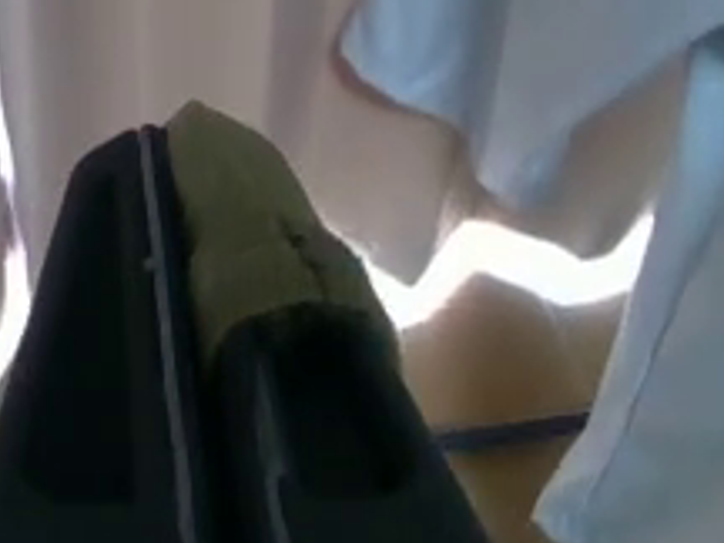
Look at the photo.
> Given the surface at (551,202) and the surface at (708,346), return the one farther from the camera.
the surface at (551,202)
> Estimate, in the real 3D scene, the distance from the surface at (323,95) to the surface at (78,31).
22.5 cm
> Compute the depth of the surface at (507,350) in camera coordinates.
111.4 cm
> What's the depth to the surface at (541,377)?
110.6 cm
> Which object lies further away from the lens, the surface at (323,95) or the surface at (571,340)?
the surface at (571,340)
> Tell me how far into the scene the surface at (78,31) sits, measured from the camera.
78.2 cm
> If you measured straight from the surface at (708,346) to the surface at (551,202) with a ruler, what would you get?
45.2 cm
